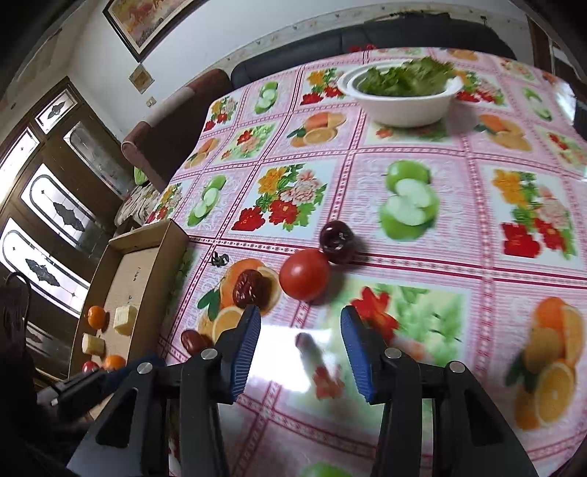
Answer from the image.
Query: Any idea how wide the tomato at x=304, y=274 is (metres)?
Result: ~0.031 metres
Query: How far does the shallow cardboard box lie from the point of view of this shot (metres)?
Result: ~0.268 metres
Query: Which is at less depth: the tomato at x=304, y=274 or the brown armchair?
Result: The tomato
